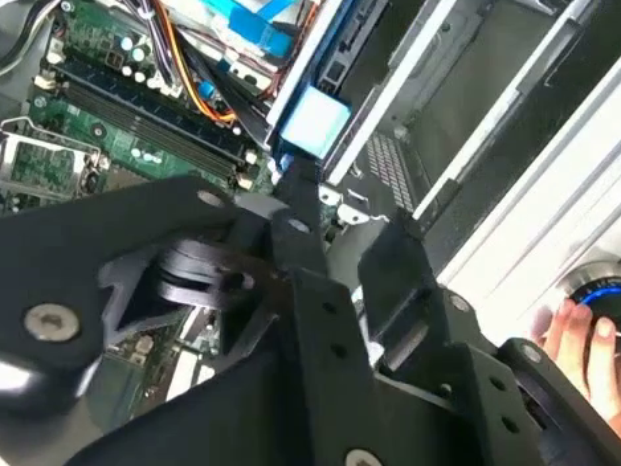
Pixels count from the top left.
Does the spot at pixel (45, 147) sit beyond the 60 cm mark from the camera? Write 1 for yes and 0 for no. 0
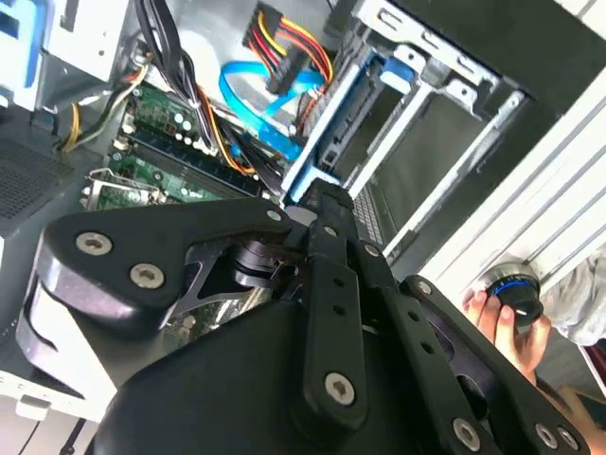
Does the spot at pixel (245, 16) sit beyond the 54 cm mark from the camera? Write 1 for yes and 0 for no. 0
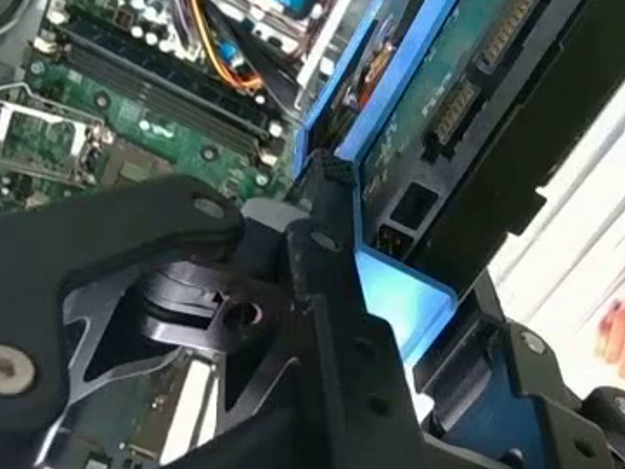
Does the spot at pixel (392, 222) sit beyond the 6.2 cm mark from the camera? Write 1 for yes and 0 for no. 1
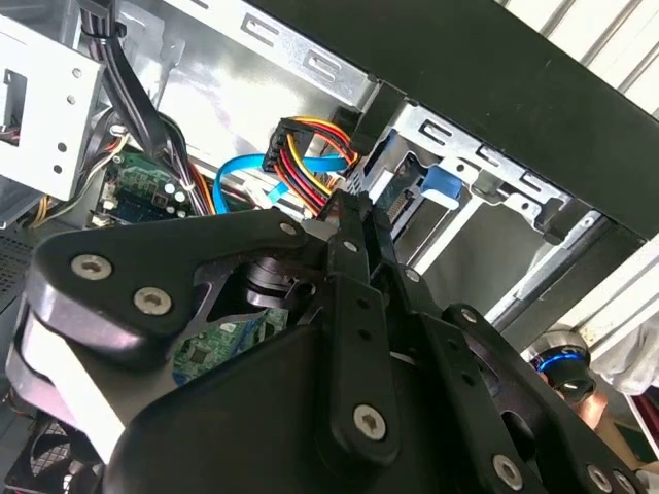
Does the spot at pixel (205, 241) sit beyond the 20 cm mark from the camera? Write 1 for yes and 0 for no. 0
